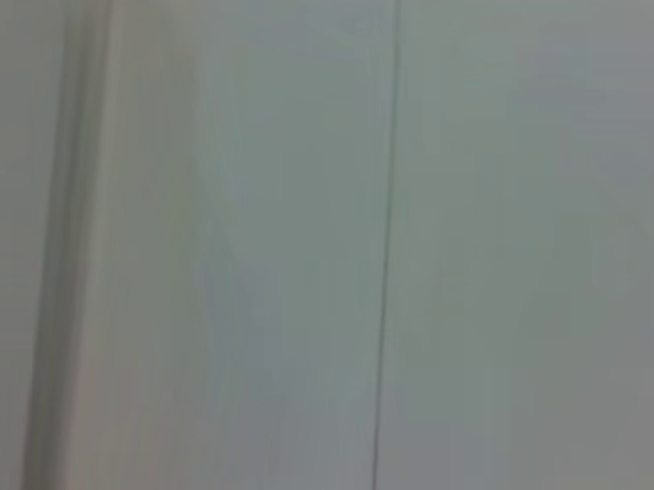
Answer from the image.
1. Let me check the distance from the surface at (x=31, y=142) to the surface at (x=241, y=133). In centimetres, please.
51.9cm
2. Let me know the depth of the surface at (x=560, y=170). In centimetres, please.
55.9cm
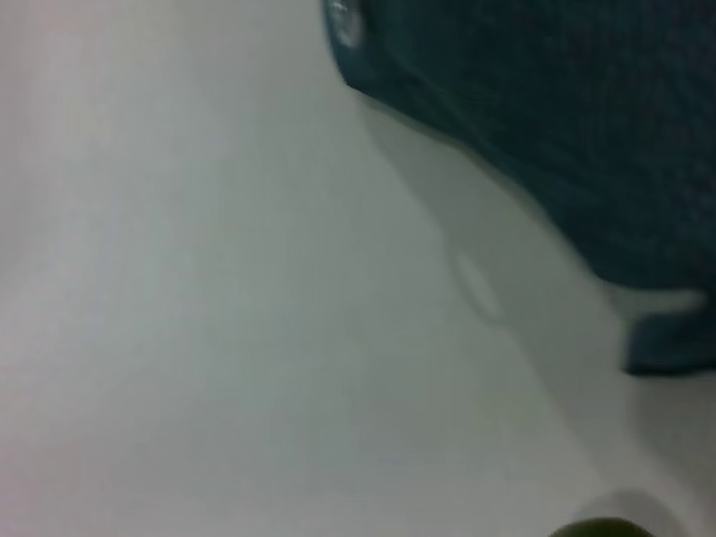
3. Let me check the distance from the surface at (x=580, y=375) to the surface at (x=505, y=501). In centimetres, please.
4.1cm
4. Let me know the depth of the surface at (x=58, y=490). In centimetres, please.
26.4cm
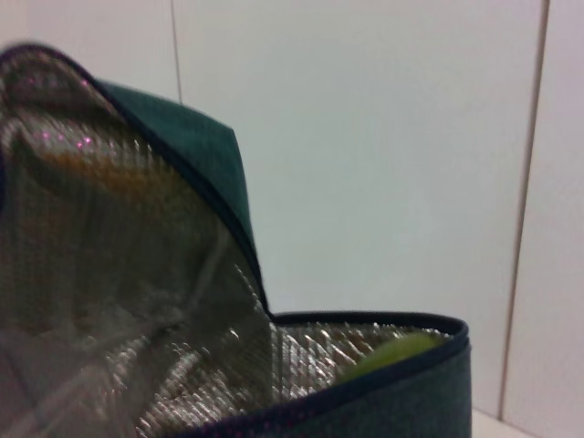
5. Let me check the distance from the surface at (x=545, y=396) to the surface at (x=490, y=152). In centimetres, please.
16.2cm
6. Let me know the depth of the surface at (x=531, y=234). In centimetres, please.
33.0cm
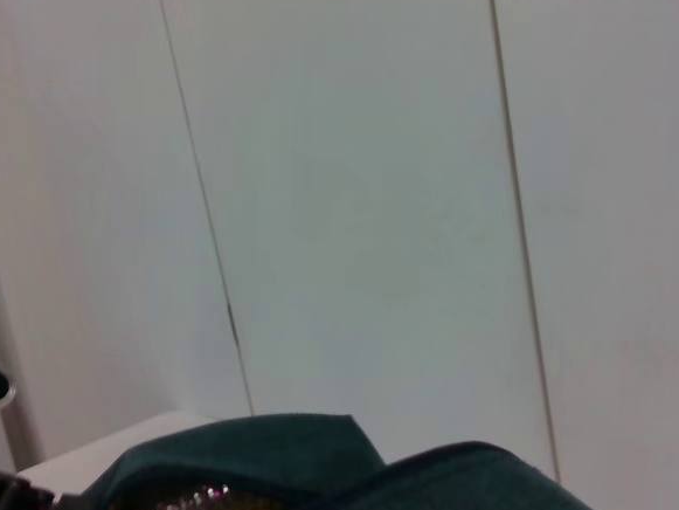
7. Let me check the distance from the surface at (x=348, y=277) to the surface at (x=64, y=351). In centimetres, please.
65.7cm
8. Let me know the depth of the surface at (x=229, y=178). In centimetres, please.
64.6cm
